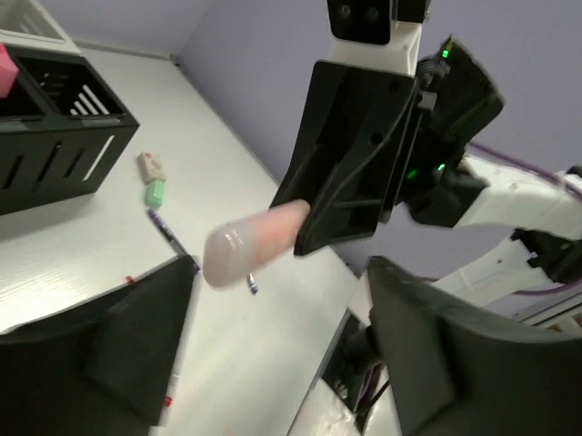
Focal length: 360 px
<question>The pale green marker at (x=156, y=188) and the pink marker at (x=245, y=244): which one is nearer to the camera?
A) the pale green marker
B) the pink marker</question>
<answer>B</answer>
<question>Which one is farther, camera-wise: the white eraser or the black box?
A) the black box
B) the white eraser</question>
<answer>B</answer>
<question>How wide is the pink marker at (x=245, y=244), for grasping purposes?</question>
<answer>1.9 cm</answer>
